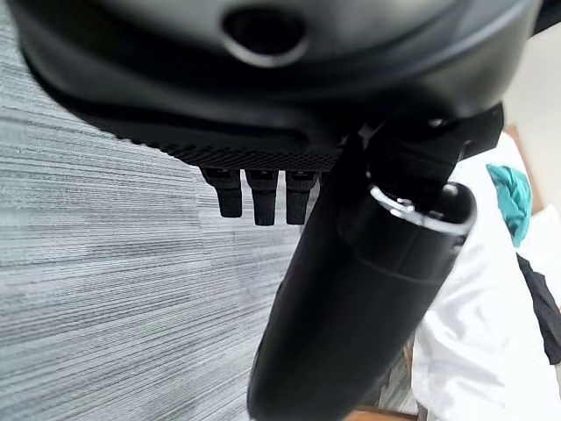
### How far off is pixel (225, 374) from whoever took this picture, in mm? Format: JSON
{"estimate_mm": 684}

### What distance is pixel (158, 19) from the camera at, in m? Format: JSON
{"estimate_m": 0.04}

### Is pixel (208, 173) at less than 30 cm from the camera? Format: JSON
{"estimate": true}

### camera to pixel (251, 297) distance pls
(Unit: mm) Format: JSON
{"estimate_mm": 792}

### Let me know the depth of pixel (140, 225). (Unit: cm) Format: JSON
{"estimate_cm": 61}

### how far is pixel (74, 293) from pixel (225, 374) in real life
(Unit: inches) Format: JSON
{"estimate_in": 16}

